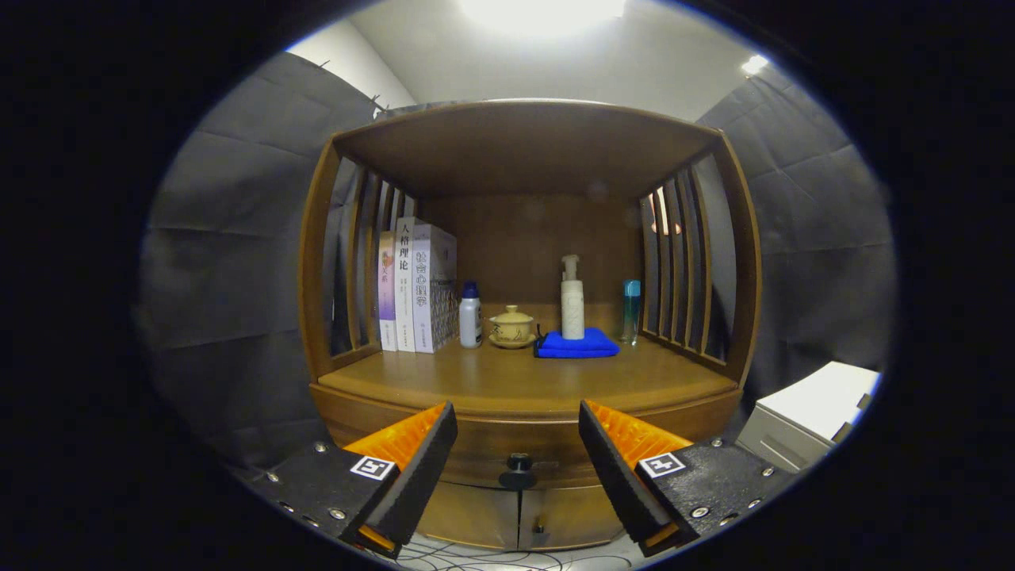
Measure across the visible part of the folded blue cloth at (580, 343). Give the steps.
True span ≈ 13.3 cm
Edges: (534, 346), (611, 341)
Apparent span = √((611 − 534)² + (346 − 341)²) = 77 px
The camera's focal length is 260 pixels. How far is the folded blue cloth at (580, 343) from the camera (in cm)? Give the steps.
Depth = focal length × true span / apparent span = 260 × 13.3 / 77 = 44.9 cm
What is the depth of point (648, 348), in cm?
42.3
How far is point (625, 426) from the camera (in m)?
0.108
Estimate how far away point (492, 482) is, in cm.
22.7
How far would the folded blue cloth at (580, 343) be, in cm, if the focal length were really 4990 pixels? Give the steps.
Depth = focal length × true span / apparent span = 4990 × 13.3 / 77 = 861.9 cm
